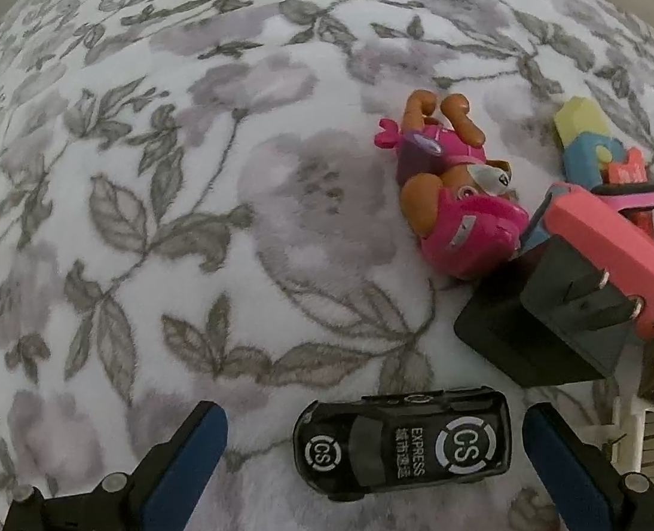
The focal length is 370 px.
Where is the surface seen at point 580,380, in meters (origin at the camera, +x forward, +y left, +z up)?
(0.087, -0.075, -0.033)

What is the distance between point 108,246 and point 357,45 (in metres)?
0.166

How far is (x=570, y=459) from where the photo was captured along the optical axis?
0.225 ft

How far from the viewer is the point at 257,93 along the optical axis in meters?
0.173

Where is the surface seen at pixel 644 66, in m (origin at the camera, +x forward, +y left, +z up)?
(0.193, -0.263, 0.187)

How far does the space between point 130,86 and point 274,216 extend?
0.455 ft

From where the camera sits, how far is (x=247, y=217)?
149 millimetres

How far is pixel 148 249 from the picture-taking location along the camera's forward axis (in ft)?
0.480

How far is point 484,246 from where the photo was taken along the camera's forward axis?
11.0cm

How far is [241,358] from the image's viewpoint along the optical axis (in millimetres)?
131

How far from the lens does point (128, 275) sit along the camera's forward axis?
0.469 ft

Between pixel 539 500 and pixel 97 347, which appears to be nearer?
pixel 539 500

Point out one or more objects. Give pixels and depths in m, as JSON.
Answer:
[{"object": "black toy car", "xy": [402, 445], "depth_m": 0.094}, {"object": "floral blanket", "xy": [135, 191], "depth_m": 0.157}]

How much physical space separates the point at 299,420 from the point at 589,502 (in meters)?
0.090

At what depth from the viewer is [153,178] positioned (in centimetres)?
15.8

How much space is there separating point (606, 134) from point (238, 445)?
0.759 feet

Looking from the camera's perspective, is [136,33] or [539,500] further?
[136,33]

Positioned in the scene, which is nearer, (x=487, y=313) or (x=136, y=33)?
(x=487, y=313)
